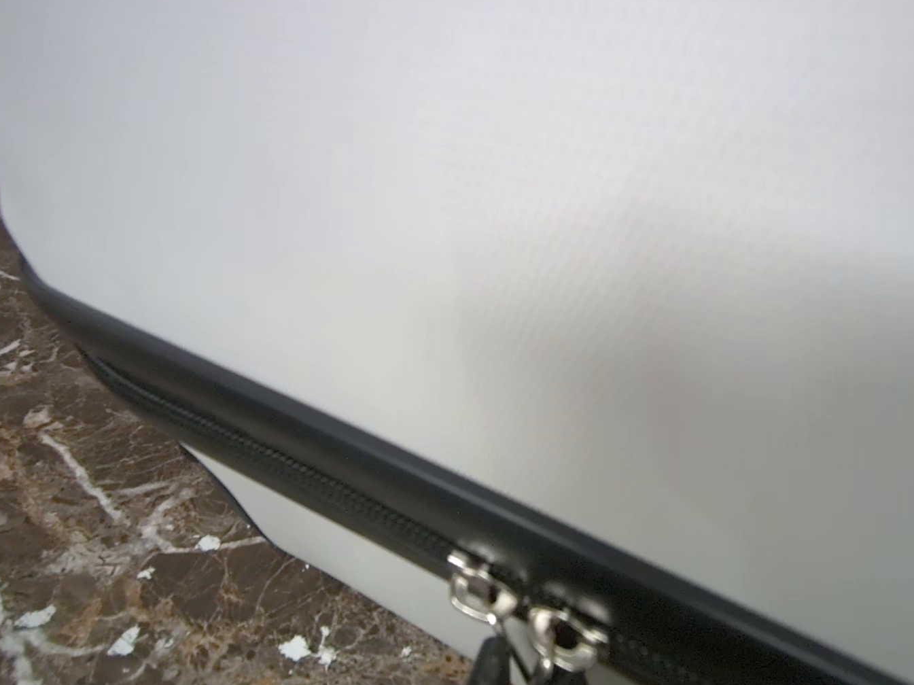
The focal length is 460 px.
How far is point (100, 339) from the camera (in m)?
0.09
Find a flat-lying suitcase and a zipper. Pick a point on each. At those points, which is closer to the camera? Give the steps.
Flat-lying suitcase: at (674, 306), depth: about 5.0 cm
Zipper: at (592, 649), depth: about 8.0 cm
Depths: 5.0 < 8.0
Answer: flat-lying suitcase
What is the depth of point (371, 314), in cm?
6.6
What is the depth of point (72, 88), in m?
0.07
